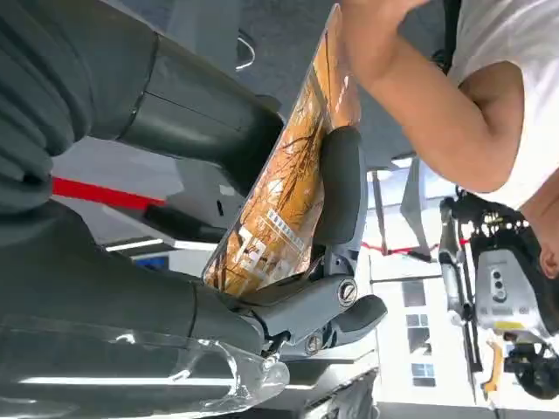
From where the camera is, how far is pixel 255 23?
167.8cm

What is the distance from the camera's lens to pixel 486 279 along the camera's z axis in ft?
5.130

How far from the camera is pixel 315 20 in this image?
1.681 meters

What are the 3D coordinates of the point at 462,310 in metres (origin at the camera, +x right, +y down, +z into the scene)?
(0.872, 0.481, 1.721)

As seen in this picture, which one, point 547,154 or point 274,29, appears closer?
point 547,154

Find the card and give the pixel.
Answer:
(290,210)

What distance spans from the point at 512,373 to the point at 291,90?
1.879 metres

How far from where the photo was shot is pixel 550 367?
147.7 cm

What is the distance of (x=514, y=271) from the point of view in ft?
4.872

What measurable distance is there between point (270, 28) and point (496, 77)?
133.2 centimetres

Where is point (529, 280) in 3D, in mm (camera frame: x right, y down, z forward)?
(1021, 291, 1448)

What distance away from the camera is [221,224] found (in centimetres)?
106.2

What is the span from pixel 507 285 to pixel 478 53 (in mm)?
1220

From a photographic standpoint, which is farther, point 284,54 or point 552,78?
point 284,54

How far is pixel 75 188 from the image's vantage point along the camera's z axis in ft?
3.704

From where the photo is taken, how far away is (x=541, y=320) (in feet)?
4.595

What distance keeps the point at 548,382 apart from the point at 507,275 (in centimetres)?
47.8

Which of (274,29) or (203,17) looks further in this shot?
(274,29)
